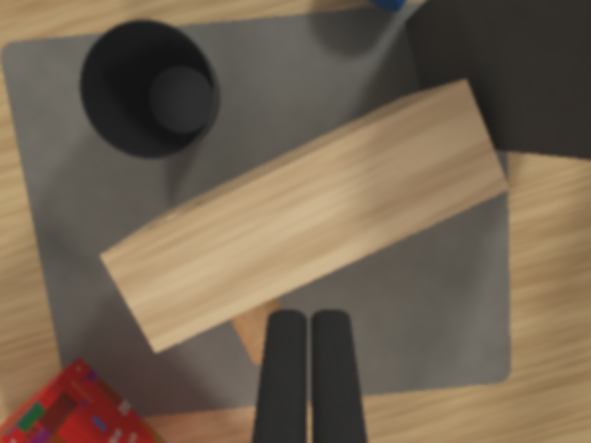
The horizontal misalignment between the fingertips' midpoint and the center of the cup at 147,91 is 11.6 centimetres.
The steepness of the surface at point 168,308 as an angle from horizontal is 0°.
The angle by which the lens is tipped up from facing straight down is 9°.
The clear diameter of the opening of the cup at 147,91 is 7.1 centimetres.
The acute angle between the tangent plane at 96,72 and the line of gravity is 3°.
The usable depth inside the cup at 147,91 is 9.3 centimetres.
